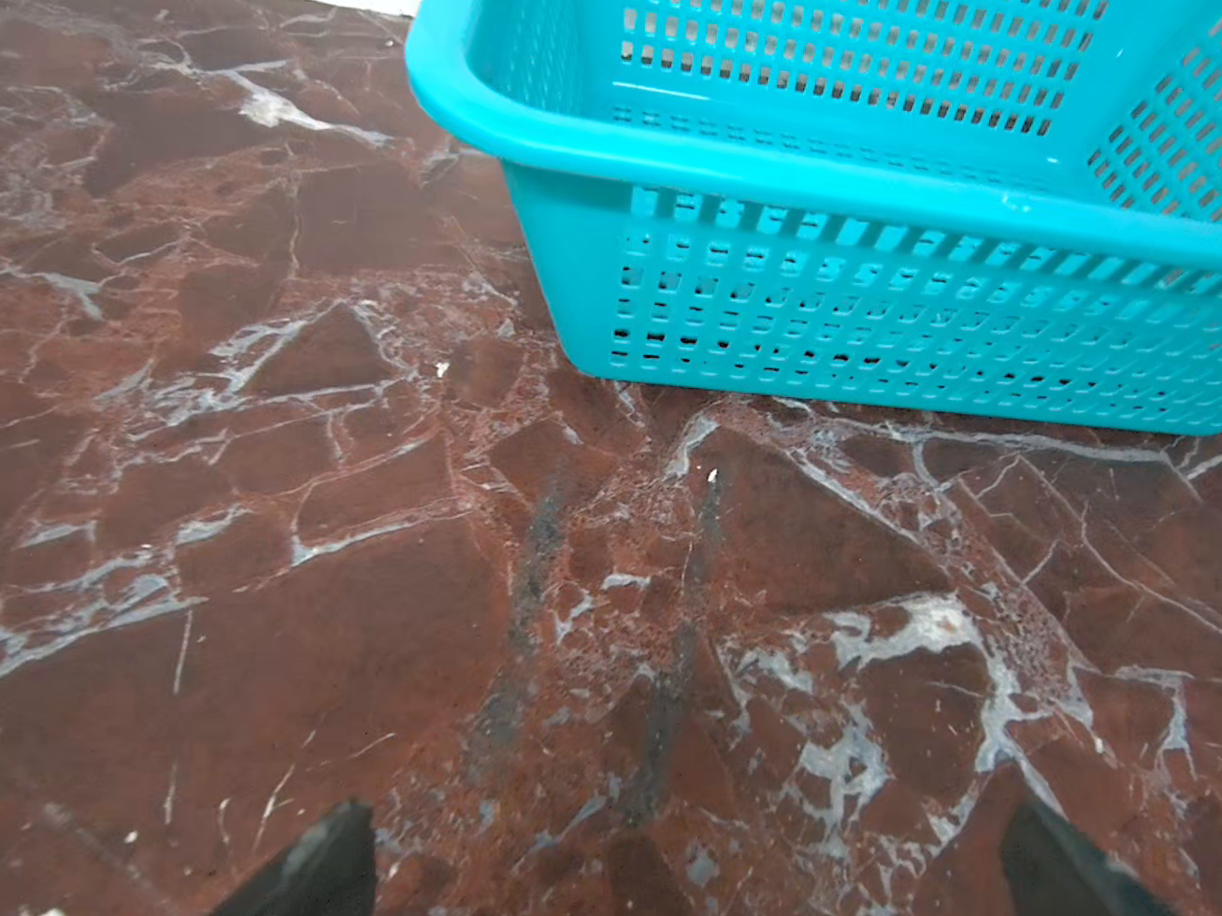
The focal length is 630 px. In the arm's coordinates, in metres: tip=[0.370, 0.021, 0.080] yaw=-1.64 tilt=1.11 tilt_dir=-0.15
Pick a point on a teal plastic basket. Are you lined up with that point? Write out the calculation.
Teal plastic basket: at (982, 159)
Where the gripper would land if lowered vertically: (628, 883)
Offset right in the image ≈ 0.191 m
Offset up in the image ≈ 0.335 m
Image right, in the arm's axes = (cos(yaw), sin(yaw)) = (cos(-1.64), sin(-1.64)) = (-0.069, -0.998)
Image up, in the arm's axes = (-sin(yaw), cos(yaw)) = (0.998, -0.069)
Move = offset right × image right + offset up × image up = 0.191 × (-0.069, -0.998) + 0.335 × (0.998, -0.069) = (0.321, -0.214) m
New position = tip + move = (0.370, 0.021) + (0.321, -0.214) = (0.691, -0.193) m
Length of the move = √(0.321² + (-0.214)²) = 0.386 m
Lined up (within 0.02 m)? 0.386 ≥ 0.02, so no
